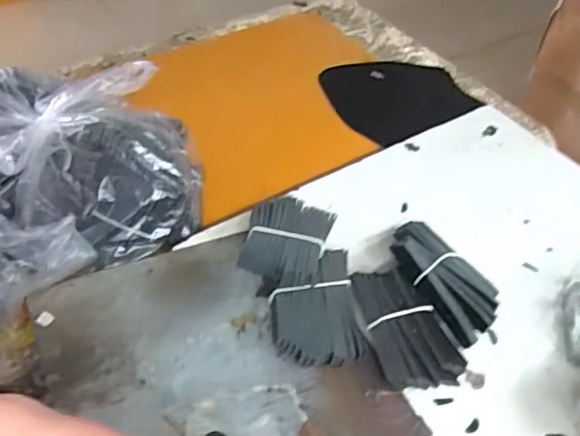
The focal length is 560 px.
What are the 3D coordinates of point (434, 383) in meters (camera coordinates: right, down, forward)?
(0.111, 0.126, 0.432)

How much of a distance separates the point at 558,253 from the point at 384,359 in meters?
0.222

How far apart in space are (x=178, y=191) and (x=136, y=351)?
0.182m

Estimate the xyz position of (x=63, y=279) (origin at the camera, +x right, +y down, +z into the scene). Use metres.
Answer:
(-0.205, 0.056, 0.499)

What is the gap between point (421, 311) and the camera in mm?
471

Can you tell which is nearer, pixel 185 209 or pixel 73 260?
pixel 73 260

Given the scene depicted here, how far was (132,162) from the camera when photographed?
55.0cm

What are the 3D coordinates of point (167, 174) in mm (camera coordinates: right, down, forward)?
(-127, -44, 572)

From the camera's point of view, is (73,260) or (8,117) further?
(8,117)

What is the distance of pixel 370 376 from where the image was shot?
17.86 inches

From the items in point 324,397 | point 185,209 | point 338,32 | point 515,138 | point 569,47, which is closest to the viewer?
point 324,397

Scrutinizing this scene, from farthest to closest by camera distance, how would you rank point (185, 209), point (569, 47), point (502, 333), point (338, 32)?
point (569, 47), point (338, 32), point (185, 209), point (502, 333)

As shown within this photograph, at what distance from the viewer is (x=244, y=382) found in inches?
17.55

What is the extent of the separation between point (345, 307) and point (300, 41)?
0.538 m

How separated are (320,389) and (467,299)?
14.3 cm

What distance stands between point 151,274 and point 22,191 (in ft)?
0.537

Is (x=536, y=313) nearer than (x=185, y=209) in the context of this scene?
Yes

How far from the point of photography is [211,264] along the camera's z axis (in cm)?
51.7

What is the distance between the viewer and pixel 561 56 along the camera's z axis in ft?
4.947

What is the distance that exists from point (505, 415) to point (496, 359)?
4.9cm

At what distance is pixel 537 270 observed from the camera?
1.777ft

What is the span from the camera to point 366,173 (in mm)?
620

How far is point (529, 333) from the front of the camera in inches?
19.39
